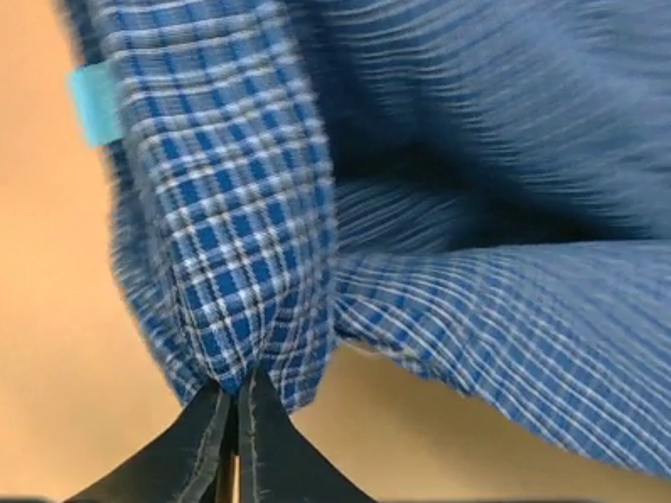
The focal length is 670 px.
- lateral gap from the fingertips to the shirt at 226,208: Left 2 millimeters
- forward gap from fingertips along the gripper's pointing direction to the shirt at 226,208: 17 millimeters
